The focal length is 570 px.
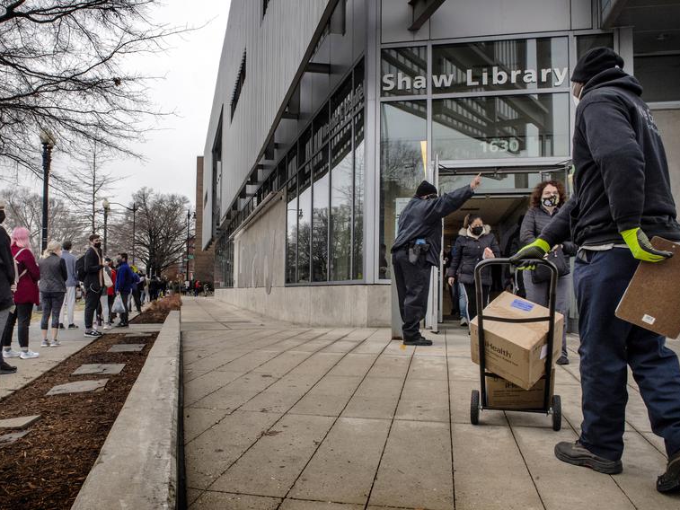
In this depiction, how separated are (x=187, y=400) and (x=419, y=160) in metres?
7.00

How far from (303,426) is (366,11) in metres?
8.92

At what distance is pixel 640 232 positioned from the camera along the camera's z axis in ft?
8.51

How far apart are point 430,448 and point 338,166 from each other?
9.56 meters

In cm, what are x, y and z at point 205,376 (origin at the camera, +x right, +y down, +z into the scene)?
(-127, 115, 533)

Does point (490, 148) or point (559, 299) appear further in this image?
point (490, 148)

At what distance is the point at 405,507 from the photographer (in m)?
2.41

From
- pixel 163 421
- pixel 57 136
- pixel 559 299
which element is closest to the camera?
pixel 163 421

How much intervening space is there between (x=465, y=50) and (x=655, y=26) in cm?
314

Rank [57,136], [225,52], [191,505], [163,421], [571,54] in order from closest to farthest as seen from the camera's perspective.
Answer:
[191,505]
[163,421]
[571,54]
[57,136]
[225,52]

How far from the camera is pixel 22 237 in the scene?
7.69m

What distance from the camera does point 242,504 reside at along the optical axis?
244cm

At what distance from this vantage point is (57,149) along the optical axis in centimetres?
1218

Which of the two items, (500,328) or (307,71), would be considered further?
(307,71)

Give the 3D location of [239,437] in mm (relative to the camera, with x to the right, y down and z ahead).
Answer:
(-600, 1088, 3375)

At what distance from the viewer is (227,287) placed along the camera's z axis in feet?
122

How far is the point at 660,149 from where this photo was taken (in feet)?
9.39

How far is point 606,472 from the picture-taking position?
9.06 ft

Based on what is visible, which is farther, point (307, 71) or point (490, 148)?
point (307, 71)

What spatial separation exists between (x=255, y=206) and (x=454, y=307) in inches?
525

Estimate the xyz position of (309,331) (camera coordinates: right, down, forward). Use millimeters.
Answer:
(-544, 1359, 10081)

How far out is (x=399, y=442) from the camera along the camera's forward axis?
329 cm

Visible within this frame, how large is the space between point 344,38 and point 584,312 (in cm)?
1065
